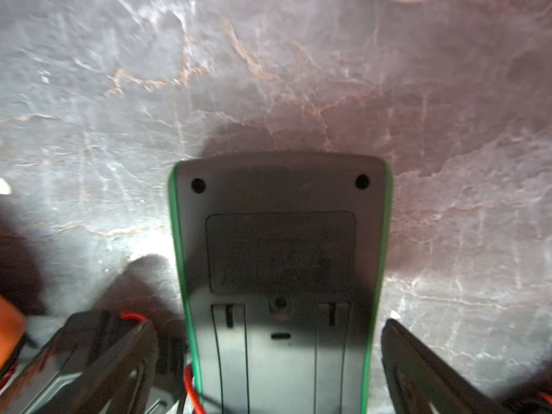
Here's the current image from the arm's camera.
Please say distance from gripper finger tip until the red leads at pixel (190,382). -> The red leads at pixel (190,382) is 4.7 centimetres away.
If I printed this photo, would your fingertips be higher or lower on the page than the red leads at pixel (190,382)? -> The fingertips are higher in the photo.
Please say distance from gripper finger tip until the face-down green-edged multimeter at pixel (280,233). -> The face-down green-edged multimeter at pixel (280,233) is 4.0 centimetres away.
